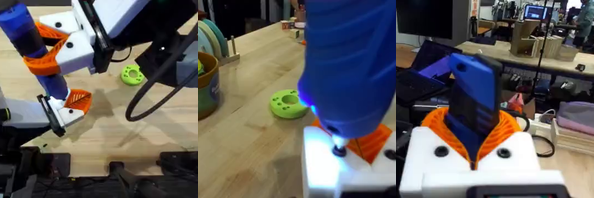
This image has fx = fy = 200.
does the camera sit more than 0.3 metres from the table at pixel (587, 173)
(yes/no)

yes

Tell me which of pixel (504, 27) and the open laptop at pixel (419, 77) sits nearer to the lens.

the open laptop at pixel (419, 77)

What is the true 3D distance from the open laptop at pixel (419, 77) to the wooden rack at pixel (581, 143), in metres? No need to be exact.

about 0.77 metres

How far back from the lens is the wooden rack at pixel (581, 143), in metres? No need to be exact.

about 0.73 metres

